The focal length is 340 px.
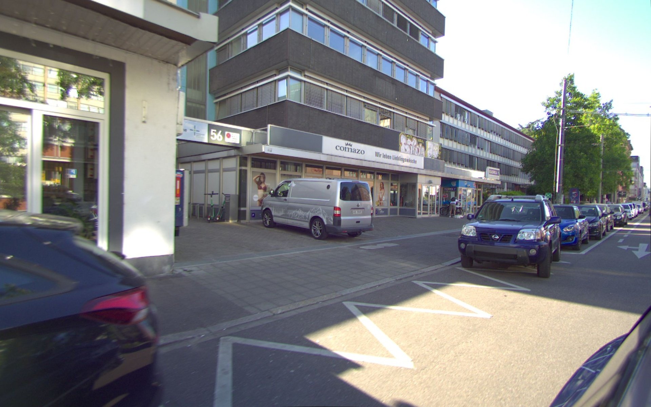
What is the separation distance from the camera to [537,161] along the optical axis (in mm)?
39832

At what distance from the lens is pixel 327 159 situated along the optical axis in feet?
50.0

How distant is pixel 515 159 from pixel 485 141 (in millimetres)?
17554

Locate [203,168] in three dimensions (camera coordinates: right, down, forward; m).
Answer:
(-5.81, -1.46, 16.55)

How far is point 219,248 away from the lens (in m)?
8.56

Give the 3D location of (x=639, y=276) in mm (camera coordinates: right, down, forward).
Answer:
(6472, 1510, 6844)

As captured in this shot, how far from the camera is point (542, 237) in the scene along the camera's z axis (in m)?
6.65

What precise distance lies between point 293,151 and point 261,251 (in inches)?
250

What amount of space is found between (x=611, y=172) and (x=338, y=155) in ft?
194

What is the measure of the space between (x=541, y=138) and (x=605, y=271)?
3592 centimetres

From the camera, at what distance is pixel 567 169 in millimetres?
34601

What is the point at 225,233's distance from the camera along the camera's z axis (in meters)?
10.9

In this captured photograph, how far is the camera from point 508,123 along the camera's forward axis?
6508 cm

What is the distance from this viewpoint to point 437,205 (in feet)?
80.9

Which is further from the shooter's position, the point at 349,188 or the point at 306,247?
the point at 349,188

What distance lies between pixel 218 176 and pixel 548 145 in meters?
35.7

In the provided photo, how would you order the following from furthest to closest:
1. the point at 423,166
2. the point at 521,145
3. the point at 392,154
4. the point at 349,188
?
the point at 521,145, the point at 423,166, the point at 392,154, the point at 349,188

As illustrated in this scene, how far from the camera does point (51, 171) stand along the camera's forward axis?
28.5 ft

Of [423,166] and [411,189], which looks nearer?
[423,166]

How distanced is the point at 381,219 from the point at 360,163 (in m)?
3.50

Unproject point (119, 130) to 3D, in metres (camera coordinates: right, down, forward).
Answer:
(-3.19, -1.04, 5.31)

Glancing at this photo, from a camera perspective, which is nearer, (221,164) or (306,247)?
(306,247)

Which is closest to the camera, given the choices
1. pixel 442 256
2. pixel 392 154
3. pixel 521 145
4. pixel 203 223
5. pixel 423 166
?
pixel 442 256
